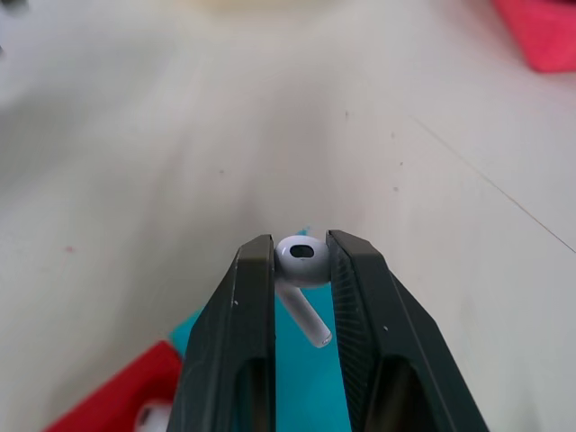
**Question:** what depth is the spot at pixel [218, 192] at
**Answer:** The spot at pixel [218, 192] sits about 22.1 cm away.

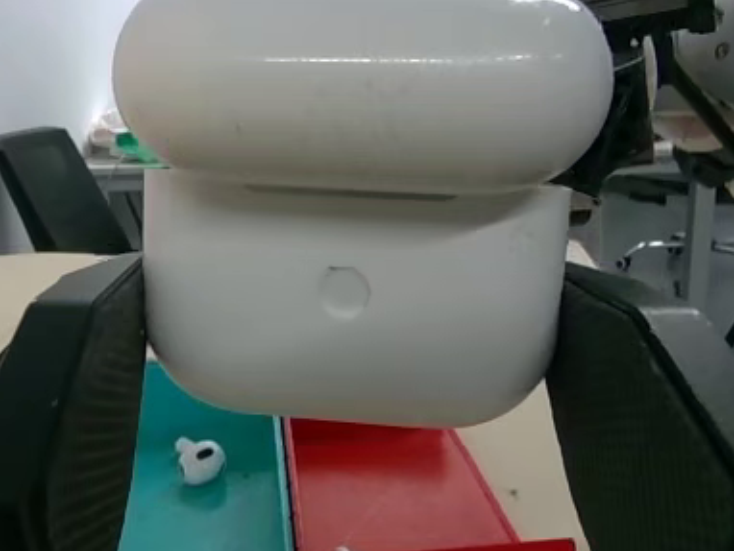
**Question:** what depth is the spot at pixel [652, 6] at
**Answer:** The spot at pixel [652, 6] sits about 15.9 cm away.

